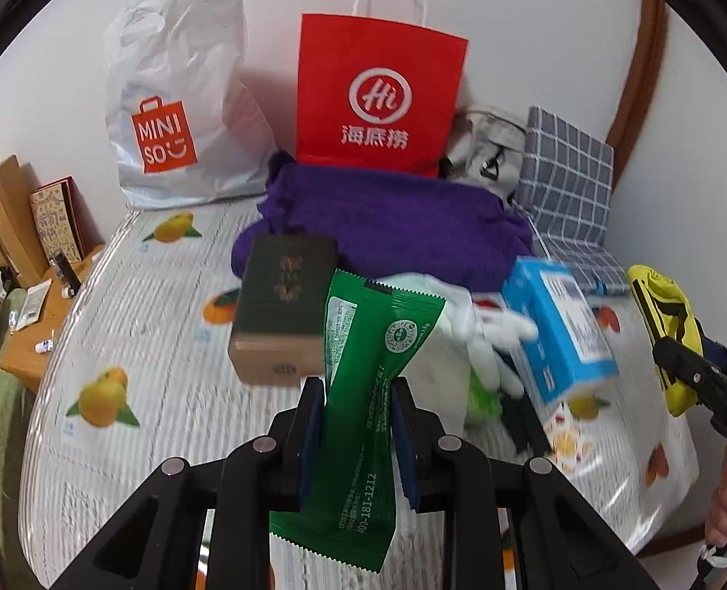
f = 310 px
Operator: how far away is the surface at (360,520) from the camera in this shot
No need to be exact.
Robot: 9 centimeters
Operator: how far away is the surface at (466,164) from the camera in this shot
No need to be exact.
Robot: 46 centimeters
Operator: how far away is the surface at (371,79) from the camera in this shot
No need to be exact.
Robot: 33 centimeters
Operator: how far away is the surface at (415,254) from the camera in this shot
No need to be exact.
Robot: 36 centimeters
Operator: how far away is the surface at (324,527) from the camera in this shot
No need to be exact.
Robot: 8 centimeters
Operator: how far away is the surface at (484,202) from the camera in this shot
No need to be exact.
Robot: 44 centimeters
